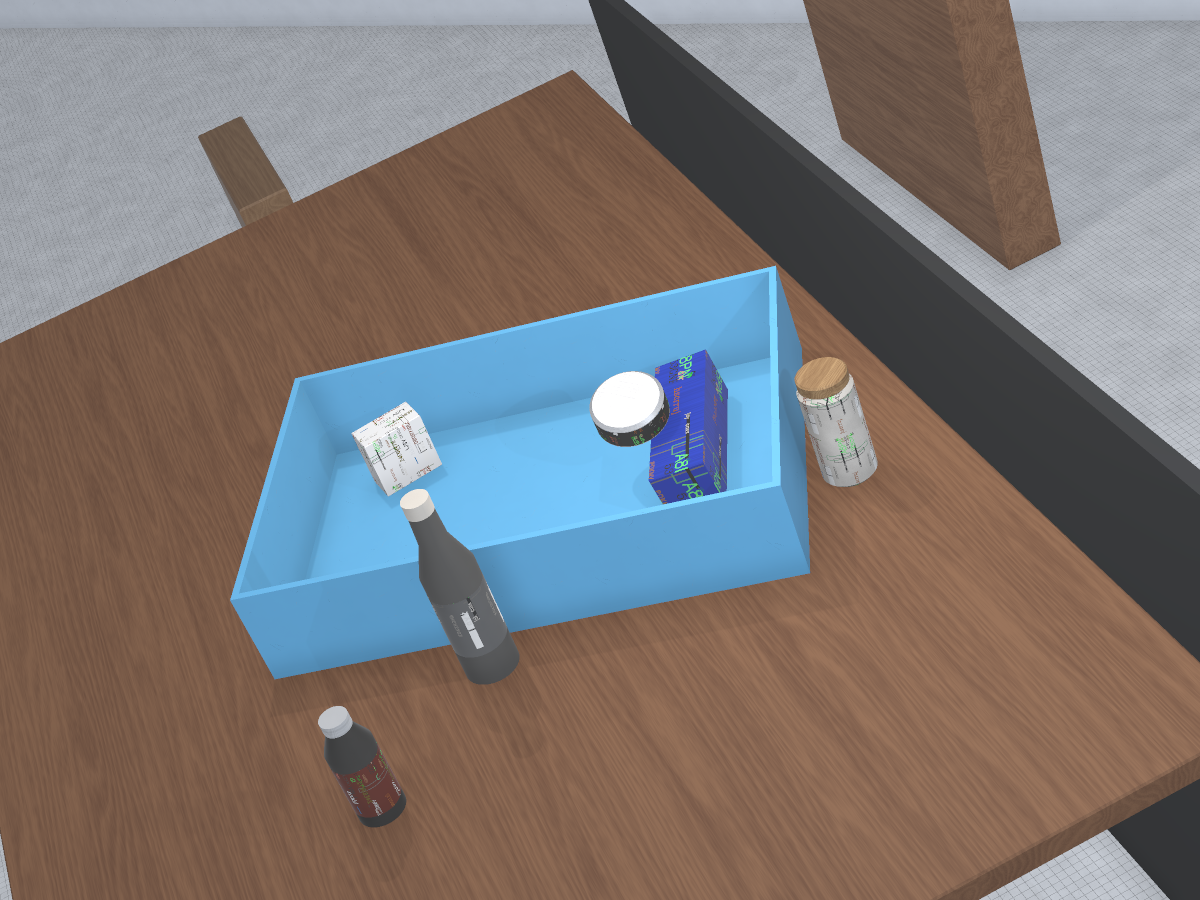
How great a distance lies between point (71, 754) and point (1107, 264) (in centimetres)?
208.4

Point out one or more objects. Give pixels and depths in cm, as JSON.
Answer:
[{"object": "bottle", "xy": [460, 595], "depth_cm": 206.0}]

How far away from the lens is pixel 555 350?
2.436 m

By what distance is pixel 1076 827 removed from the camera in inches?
69.25

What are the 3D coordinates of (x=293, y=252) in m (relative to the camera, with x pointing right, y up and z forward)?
(-0.449, 0.289, 3.013)

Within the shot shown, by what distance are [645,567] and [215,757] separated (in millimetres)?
500

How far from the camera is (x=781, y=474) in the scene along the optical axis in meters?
2.061

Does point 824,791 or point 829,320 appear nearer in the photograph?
point 824,791

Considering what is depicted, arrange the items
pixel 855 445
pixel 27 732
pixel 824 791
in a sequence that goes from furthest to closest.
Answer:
pixel 27 732, pixel 855 445, pixel 824 791

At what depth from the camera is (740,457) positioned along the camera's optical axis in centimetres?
229.2

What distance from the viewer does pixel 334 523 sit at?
95.96 inches

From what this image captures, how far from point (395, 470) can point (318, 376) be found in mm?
156

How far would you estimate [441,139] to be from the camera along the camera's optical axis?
3.151 metres

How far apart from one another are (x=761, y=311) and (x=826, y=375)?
272 millimetres

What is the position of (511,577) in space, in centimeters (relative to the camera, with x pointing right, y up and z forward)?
(-9.2, -13.2, 213.6)

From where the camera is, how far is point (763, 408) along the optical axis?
7.711ft

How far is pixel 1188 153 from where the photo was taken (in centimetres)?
377.5

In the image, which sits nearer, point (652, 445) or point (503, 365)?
point (652, 445)
